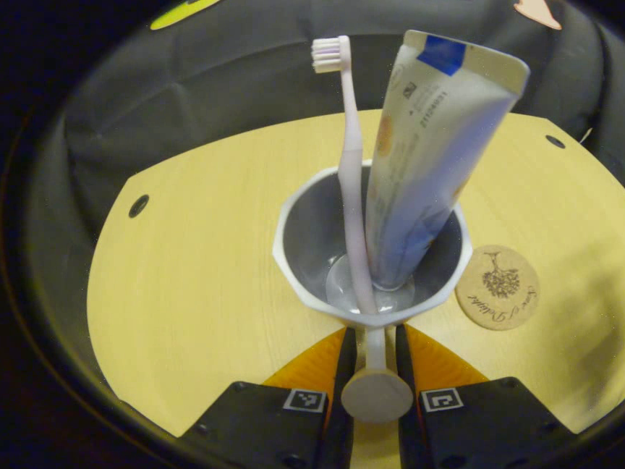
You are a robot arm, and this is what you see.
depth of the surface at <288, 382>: 0.076 meters
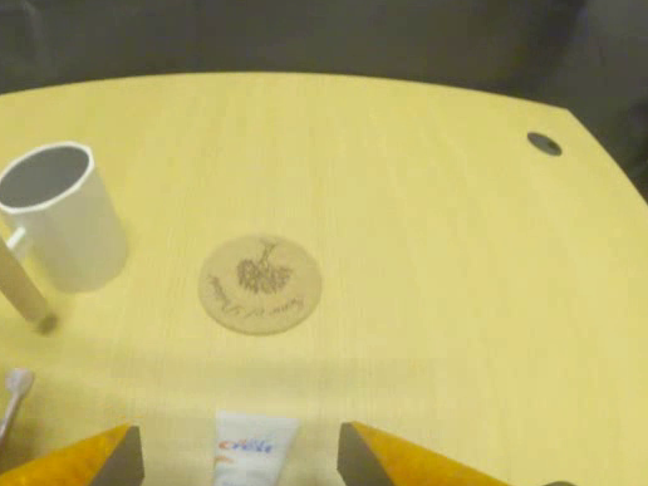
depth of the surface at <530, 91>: 0.515 meters
